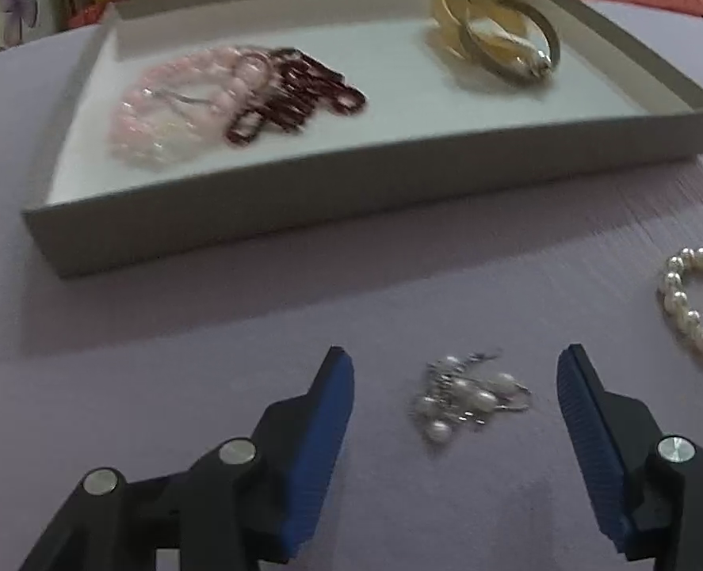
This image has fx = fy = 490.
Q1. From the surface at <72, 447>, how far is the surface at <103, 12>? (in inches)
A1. 76.9 inches

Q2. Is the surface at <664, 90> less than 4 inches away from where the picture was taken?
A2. no

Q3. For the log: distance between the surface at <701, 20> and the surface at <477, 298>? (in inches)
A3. 20.8 inches

